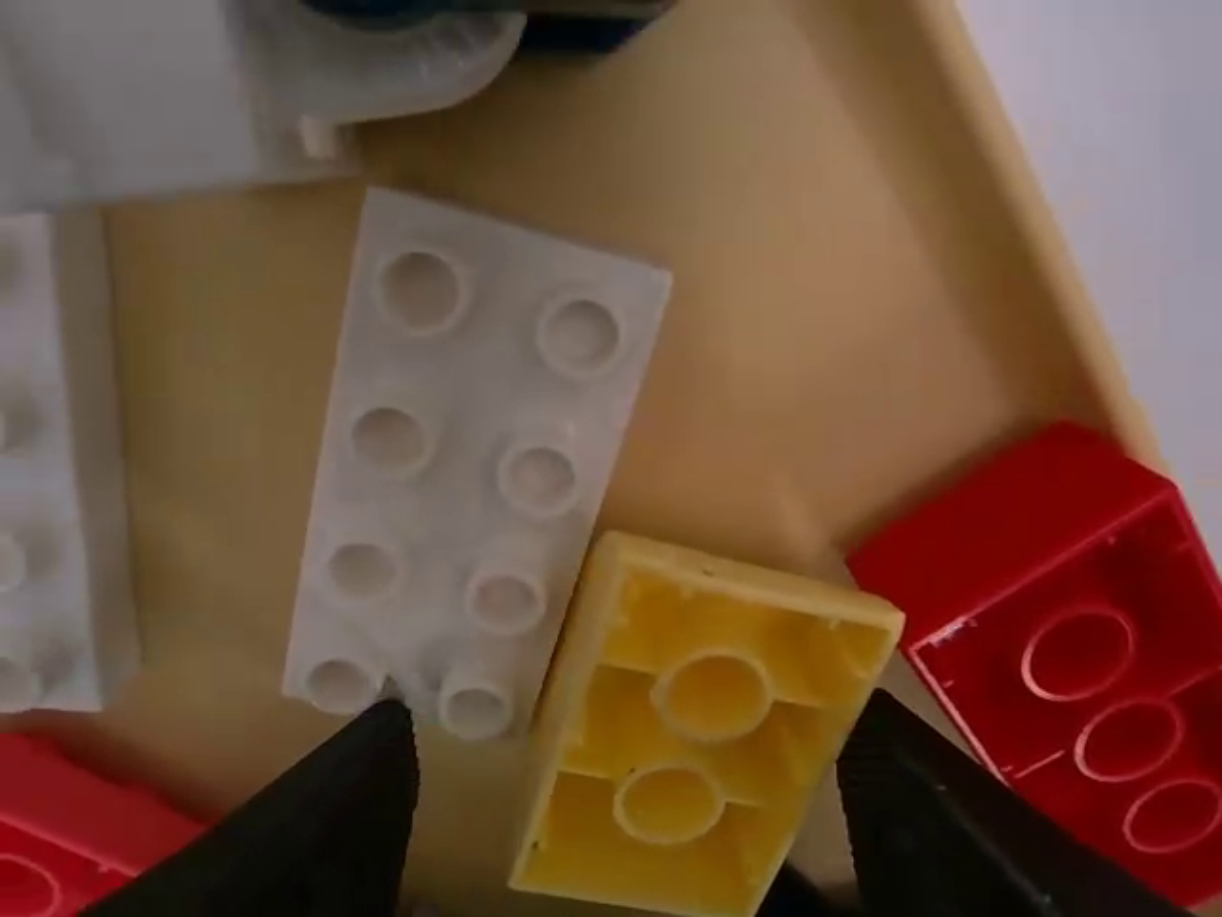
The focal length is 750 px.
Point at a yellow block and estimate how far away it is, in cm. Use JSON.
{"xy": [673, 801], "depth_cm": 8.5}
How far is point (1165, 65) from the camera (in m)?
0.08
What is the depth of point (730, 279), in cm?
8.6
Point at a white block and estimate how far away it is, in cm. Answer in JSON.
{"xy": [459, 449], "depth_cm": 8.1}
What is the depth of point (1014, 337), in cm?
8.9
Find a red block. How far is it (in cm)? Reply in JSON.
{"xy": [1148, 669], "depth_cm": 8.6}
